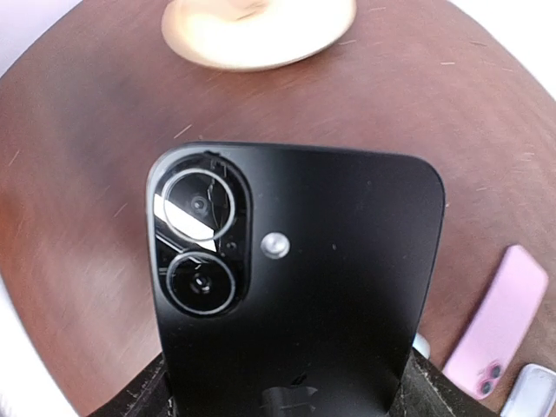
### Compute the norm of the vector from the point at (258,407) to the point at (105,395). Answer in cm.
24.4 cm

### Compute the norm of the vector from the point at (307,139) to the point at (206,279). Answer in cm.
21.3 cm

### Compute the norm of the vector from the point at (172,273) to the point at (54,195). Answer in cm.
28.9 cm

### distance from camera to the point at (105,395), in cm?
20.4 cm

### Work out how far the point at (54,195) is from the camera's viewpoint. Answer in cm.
25.0 cm

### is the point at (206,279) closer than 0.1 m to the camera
yes

